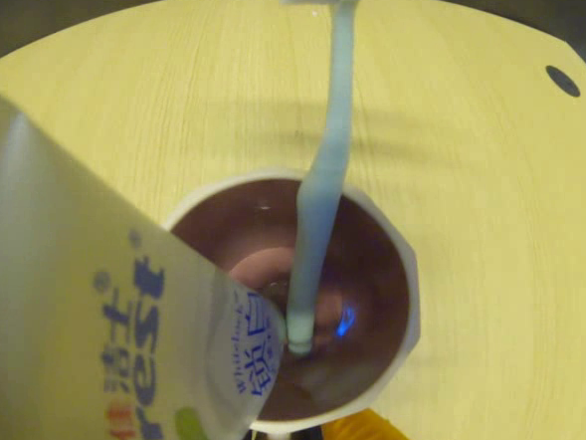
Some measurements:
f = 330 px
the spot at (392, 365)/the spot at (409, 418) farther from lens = spot at (409, 418)
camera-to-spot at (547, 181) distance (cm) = 19.6
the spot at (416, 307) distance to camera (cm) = 7.2
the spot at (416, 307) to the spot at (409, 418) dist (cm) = 14.3
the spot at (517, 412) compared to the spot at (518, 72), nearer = spot at (517, 412)
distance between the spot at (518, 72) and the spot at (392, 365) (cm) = 34.7
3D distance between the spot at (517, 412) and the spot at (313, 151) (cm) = 26.2
